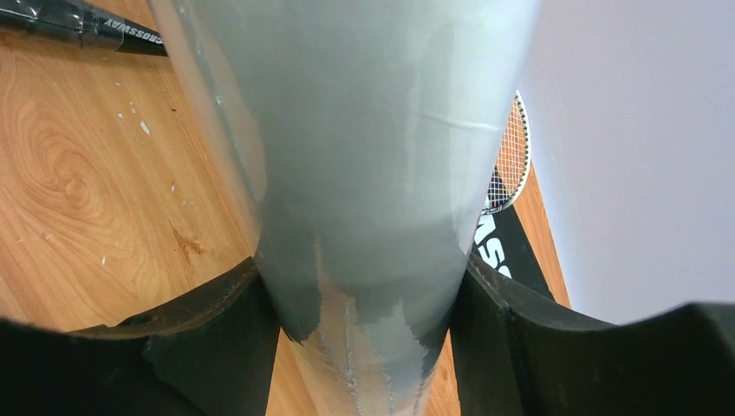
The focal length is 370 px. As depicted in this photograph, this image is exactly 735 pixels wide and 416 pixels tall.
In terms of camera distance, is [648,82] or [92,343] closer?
[92,343]

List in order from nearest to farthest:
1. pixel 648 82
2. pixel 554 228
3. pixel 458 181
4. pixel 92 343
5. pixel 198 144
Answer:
pixel 92 343
pixel 458 181
pixel 198 144
pixel 648 82
pixel 554 228

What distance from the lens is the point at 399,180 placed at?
66mm

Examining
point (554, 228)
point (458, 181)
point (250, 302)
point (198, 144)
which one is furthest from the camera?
point (554, 228)

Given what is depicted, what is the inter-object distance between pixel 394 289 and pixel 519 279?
47.4cm

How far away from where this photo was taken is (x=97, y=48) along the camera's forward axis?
0.19m

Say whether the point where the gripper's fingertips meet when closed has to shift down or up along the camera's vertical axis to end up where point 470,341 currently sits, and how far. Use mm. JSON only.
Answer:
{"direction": "down", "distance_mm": 20}

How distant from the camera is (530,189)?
1.856ft

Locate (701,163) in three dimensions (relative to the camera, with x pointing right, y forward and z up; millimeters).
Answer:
(424, 462, 53)

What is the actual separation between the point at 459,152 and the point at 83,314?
215mm

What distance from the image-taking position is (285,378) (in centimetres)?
26.6

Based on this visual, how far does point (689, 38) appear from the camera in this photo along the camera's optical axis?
0.42 m

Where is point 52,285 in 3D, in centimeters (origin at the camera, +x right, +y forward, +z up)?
(-15.6, 18.4, -4.0)

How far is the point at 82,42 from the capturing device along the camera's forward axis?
0.18 meters

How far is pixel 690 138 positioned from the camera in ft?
1.51

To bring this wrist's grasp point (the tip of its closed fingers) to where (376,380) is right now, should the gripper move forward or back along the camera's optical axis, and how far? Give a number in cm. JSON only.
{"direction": "back", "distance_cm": 3.0}

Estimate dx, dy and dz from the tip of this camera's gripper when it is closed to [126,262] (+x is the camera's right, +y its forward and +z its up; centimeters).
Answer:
(-12.6, 5.7, -1.3)

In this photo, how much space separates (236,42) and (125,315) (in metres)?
0.21

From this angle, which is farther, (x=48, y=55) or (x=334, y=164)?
(x=48, y=55)

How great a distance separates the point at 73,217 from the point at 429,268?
0.647 feet

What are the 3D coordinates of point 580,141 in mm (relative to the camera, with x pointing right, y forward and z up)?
(316, 540, 94)

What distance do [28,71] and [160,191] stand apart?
3.29 inches

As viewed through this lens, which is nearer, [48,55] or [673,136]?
[48,55]

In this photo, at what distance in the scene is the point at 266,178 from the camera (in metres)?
0.07

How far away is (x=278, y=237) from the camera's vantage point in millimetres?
78

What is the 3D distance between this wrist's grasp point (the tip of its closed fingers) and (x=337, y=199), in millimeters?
84

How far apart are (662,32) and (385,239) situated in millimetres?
545
